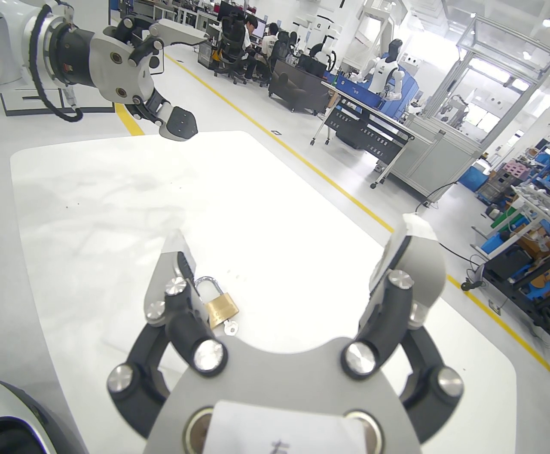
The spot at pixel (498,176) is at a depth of 12.6 feet.
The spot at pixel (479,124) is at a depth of 7.1 feet.
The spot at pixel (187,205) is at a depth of 1.4 feet.
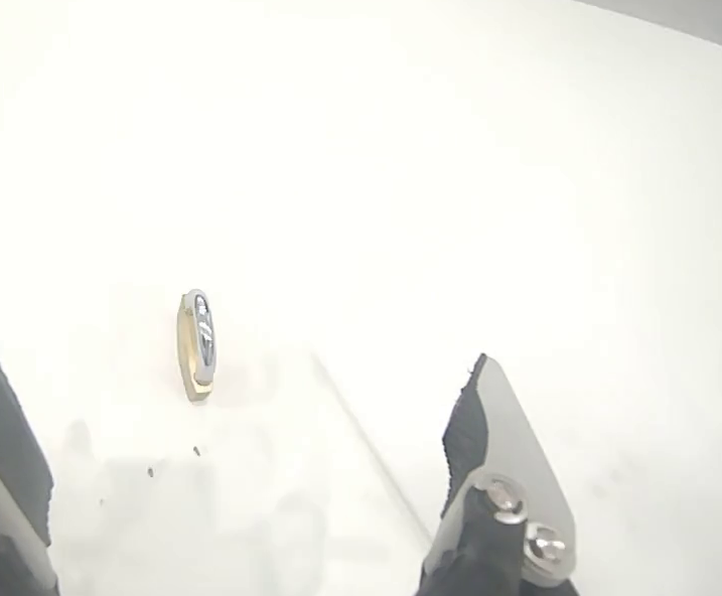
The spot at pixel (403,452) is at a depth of 0.8 feet.
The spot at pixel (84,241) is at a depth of 0.7 feet.
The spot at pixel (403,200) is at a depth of 1.0 feet.
